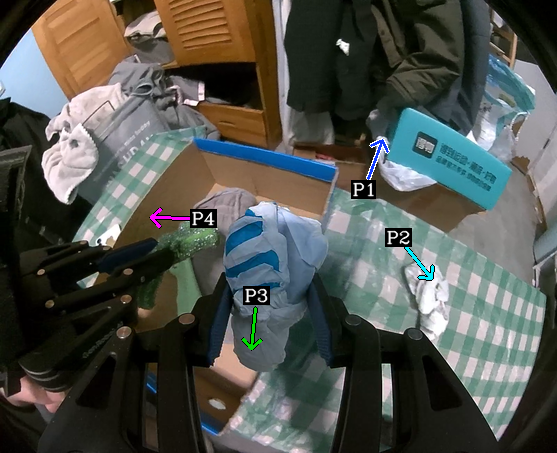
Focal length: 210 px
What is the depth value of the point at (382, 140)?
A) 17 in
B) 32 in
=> A
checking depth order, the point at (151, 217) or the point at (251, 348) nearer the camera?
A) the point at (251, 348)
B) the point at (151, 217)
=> A
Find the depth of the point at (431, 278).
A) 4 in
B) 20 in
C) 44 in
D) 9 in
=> D
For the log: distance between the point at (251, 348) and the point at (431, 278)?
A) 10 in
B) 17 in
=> A
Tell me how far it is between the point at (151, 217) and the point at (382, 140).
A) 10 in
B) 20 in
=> B
